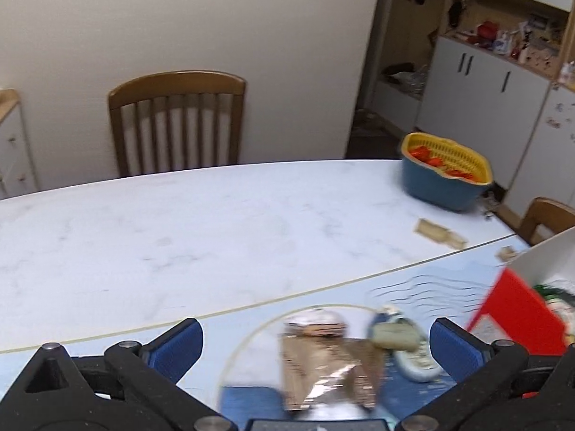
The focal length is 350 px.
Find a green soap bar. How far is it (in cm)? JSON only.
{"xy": [395, 336], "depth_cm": 33.4}
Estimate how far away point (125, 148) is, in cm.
99.2
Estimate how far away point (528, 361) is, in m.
0.08
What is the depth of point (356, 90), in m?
1.39
